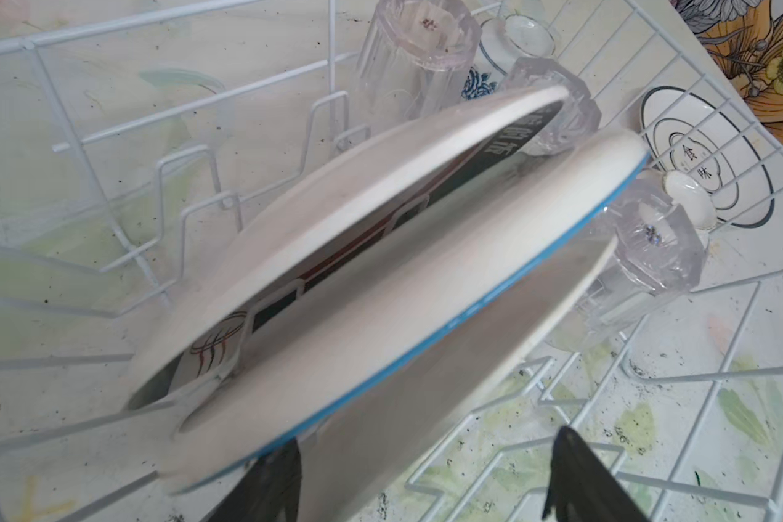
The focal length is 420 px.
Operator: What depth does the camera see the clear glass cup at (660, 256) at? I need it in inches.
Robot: 8.9 in
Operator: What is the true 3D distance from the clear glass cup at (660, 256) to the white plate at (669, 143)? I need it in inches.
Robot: 12.1 in
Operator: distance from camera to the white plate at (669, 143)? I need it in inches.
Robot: 18.8 in
